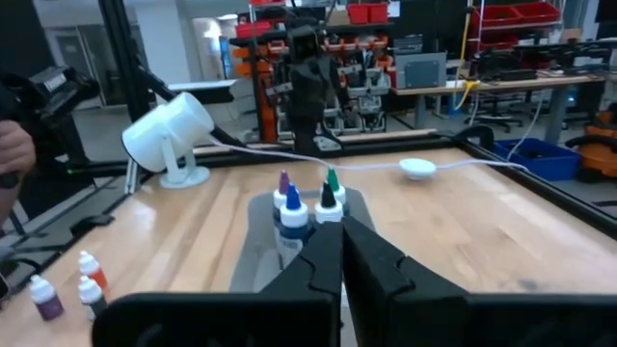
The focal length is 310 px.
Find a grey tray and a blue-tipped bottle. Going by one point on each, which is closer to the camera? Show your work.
Grey tray: at (255, 271), depth ≈ 36.4 cm
Blue-tipped bottle: at (296, 227), depth ≈ 30.4 cm
Depths: 30.4 < 36.4
Answer: blue-tipped bottle
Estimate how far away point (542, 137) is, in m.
2.801
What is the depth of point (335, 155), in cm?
73.8
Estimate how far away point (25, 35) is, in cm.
235.2
